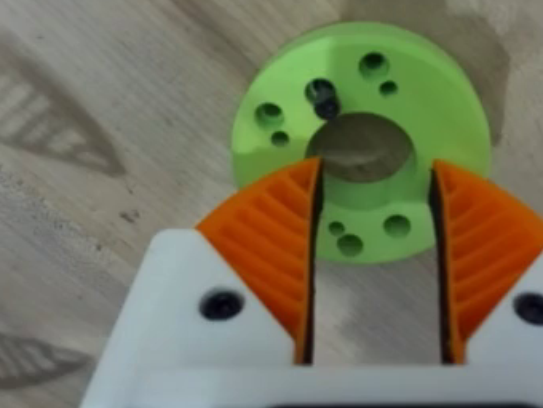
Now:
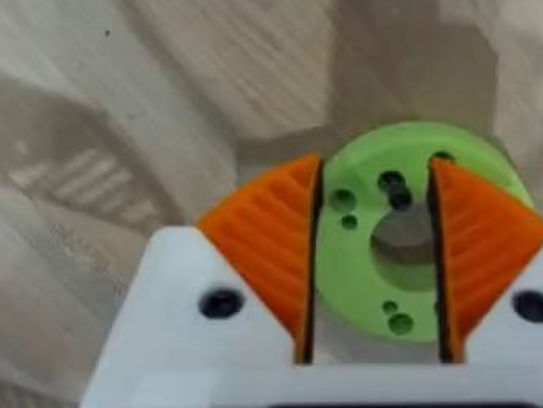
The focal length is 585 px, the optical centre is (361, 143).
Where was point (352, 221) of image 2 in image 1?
[282, 138]
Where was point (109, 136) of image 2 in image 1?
[19, 61]
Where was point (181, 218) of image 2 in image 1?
[111, 146]
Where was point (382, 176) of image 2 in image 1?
[310, 85]
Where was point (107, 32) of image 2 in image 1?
out of view
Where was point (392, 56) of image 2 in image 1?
out of view
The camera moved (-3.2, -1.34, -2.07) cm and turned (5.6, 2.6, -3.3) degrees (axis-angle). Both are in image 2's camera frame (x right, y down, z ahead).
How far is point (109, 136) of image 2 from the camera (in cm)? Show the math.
Same point in image 1: (19, 61)
Lens distortion: small
With the camera's turn undone = (19, 61) rotated by (-5.6, -2.6, 3.3) degrees = (-10, 97)
Disparity in x = -10 - 109 = -119 px
Pixels from centre = -10 - 361 = -371 px
Depth = (focal length * move right - pixels from centre * move ahead) / disparity = (585 * (-3.2) - (-371) * (-2.07)) / (-119) = (-1872 - 767.97) / (-119) = -2639.97 / (-119) = 22.2 cm
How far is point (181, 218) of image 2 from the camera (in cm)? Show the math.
Same point in image 1: (111, 146)
Lens distortion: small
With the camera's turn undone = (111, 146) rotated by (-5.6, -2.6, 3.3) degrees = (76, 188)
Disparity in x = 76 - 181 = -105 px
Pixels from centre = 76 - 361 = -285 px
Depth = (focal length * move right - pixels from centre * move ahead) / disparity = (585 * (-3.2) - (-285) * (-2.07)) / (-105) = (-1872 - 589.95) / (-105) = -2461.95 / (-105) = 23.4 cm
